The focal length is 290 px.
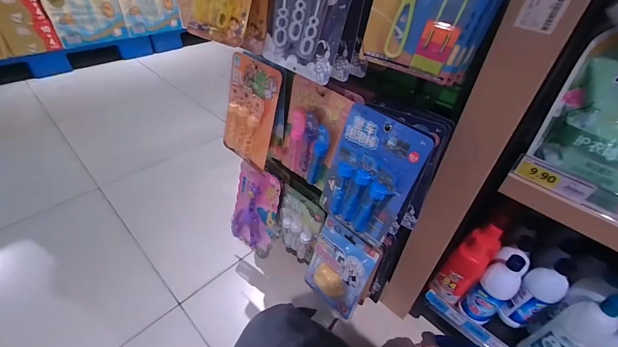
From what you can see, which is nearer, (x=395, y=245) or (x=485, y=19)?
(x=485, y=19)

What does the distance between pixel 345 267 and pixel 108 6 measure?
208.1 centimetres

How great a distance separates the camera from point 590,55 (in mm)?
410

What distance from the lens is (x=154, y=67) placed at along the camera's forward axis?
6.247 feet

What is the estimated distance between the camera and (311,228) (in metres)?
0.694

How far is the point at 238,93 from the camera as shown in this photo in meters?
0.609

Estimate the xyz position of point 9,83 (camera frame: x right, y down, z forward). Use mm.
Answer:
(-1635, -494, 1610)

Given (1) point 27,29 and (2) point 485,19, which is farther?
(1) point 27,29

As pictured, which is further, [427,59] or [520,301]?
[520,301]

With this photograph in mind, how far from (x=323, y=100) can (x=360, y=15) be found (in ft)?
0.485

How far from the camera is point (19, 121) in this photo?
52.99 inches

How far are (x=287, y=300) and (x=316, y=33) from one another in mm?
672

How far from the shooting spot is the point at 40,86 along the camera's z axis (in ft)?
5.277

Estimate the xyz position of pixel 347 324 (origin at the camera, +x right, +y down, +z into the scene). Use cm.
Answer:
(9.8, 38.2, 74.4)

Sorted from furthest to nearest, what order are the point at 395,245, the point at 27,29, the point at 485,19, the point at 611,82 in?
the point at 27,29 > the point at 395,245 > the point at 611,82 > the point at 485,19

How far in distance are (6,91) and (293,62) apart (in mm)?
1927

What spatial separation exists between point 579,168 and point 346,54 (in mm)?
375

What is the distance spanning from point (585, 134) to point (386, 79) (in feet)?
0.954

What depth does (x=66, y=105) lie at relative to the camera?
4.868 ft

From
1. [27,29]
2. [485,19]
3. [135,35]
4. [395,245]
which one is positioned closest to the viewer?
[485,19]

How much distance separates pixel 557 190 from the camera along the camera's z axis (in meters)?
0.449

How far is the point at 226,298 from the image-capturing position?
0.791 metres

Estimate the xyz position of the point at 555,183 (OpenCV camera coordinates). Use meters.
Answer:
(0.374, 0.016, 0.447)
